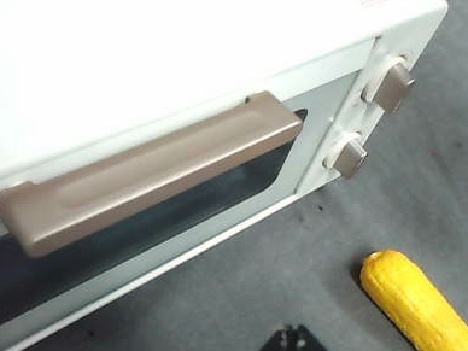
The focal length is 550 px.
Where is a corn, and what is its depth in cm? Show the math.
Location: (427, 320)
Endpoints: (409, 341), (450, 304)
Size in the image = √((450 − 409)² + (341 − 304)²) = 55 px
Actual size ≈ 4.5 cm
Depth = focal length × actual size / size in the image = 550 × 4.5 / 55 = 45.0 cm
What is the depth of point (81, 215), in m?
0.209
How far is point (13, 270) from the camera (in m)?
0.264
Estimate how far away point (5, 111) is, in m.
0.210
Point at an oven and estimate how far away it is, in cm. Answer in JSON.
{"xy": [139, 41], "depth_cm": 24.8}
